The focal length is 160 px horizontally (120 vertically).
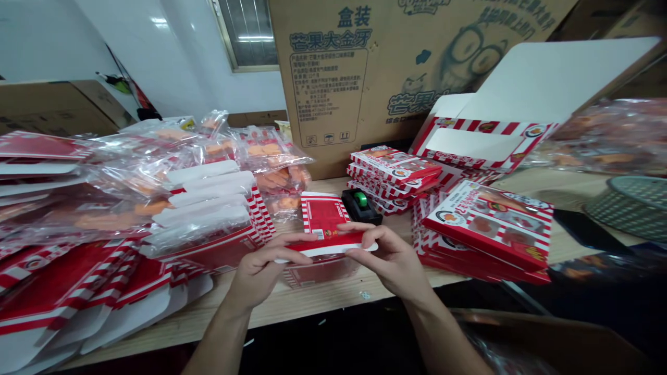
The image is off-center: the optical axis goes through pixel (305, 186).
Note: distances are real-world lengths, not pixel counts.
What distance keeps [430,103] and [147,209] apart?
82.4 centimetres

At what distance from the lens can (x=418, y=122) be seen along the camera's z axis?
0.533 m

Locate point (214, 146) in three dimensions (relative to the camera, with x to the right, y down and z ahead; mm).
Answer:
(-259, -150, 465)

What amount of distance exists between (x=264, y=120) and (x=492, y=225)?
7.023 feet

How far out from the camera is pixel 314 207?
460mm

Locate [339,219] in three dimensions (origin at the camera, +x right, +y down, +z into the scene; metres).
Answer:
(0.090, 0.116, 0.437)

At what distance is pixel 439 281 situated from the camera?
0.329 metres

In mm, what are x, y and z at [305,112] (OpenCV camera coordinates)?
(-2, -266, 445)

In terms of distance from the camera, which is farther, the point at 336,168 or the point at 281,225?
the point at 336,168

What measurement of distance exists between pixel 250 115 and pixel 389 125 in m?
1.864

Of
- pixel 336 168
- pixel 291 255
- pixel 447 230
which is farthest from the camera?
pixel 336 168

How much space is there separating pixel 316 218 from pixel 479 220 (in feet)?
0.995

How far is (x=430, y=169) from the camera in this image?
0.399 metres

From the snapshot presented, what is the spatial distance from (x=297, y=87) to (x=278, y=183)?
33.1 centimetres

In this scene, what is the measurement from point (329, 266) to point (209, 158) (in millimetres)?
463

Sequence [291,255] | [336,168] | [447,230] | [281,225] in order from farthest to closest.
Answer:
[336,168]
[281,225]
[447,230]
[291,255]

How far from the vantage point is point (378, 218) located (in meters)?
0.410

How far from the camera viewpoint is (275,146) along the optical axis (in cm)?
46.5

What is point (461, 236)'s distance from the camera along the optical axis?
245 millimetres

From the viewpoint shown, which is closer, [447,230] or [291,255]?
[291,255]

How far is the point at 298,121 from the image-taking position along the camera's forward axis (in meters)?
0.458

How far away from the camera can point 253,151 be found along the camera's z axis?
43.3cm
